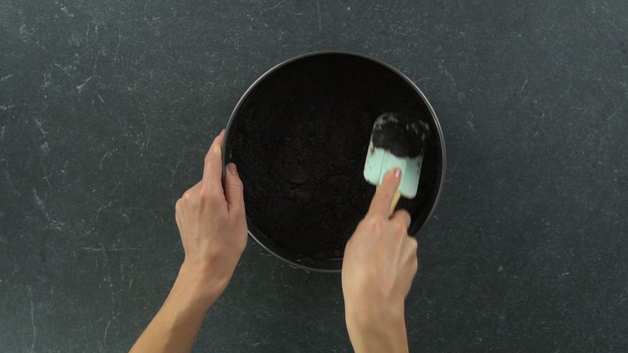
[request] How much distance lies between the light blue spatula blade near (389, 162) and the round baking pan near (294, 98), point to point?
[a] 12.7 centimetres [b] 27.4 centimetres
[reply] [a] 12.7 centimetres
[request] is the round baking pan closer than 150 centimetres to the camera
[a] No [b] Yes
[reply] [b] Yes
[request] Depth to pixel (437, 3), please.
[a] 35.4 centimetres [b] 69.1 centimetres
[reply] [b] 69.1 centimetres
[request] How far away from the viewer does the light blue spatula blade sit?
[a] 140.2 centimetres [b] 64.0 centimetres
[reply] [b] 64.0 centimetres
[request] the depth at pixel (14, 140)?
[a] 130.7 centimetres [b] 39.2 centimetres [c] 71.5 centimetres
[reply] [c] 71.5 centimetres
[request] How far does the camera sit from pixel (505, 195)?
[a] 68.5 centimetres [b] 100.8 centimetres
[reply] [a] 68.5 centimetres
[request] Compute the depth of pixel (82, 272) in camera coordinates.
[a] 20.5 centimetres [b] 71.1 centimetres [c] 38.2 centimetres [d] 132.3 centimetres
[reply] [b] 71.1 centimetres
